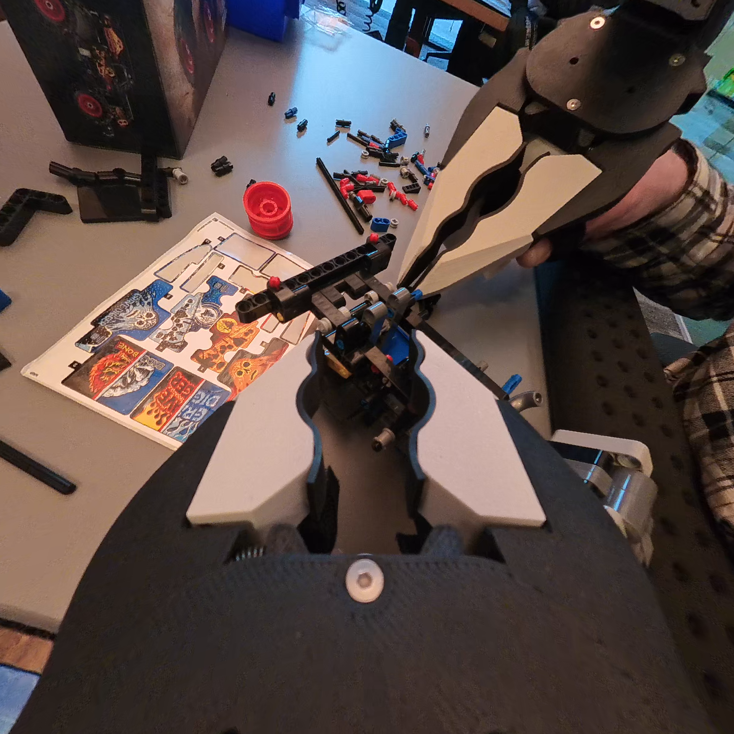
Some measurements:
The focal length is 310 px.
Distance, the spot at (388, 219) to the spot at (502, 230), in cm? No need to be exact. about 14cm
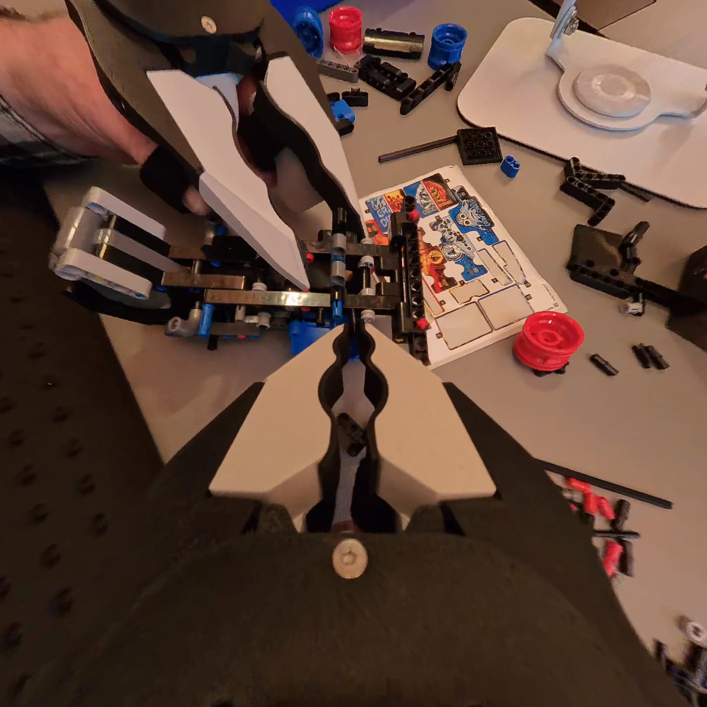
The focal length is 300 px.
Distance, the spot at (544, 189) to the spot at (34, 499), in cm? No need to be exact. about 38cm
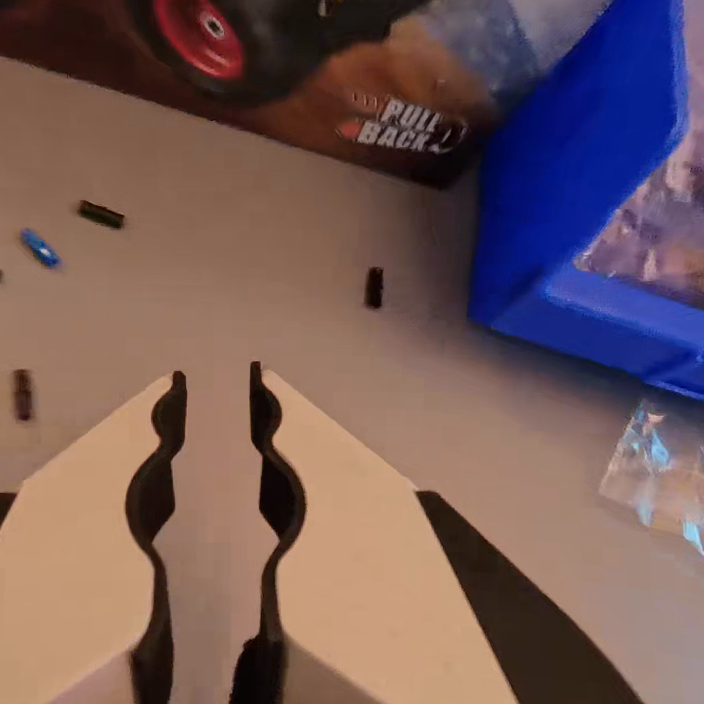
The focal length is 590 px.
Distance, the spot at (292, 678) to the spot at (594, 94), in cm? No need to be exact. about 20cm
